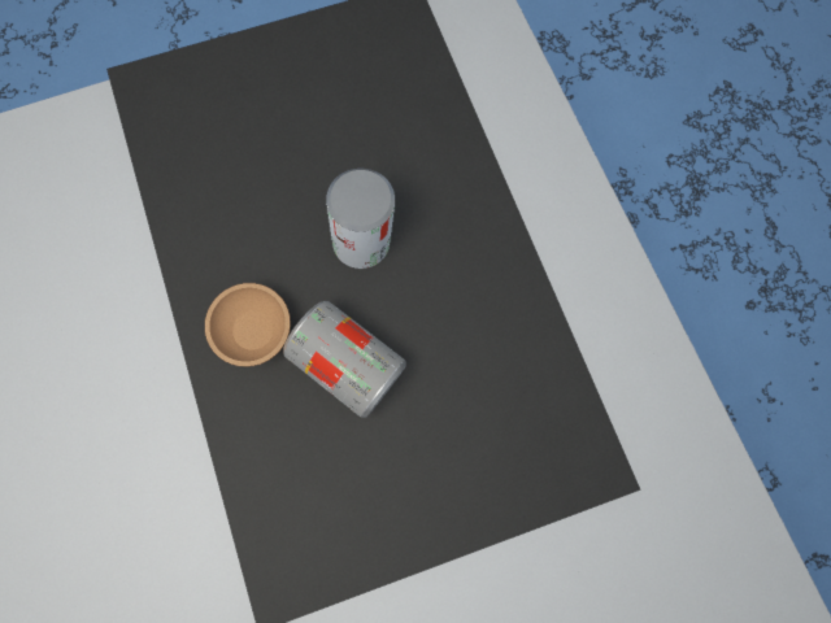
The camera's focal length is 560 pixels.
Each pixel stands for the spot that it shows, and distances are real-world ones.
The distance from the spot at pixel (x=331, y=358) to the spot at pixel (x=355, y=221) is 135 mm.
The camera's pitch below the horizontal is 75°.
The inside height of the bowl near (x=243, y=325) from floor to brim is 31 mm.
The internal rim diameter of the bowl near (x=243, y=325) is 80 mm.
